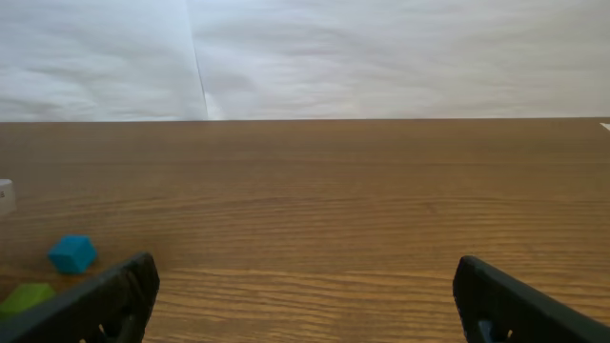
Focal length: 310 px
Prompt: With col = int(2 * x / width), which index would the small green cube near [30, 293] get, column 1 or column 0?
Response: Column 0

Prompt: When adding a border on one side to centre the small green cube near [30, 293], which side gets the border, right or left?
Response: Left

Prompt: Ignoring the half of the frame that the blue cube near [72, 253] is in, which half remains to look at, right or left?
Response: Right

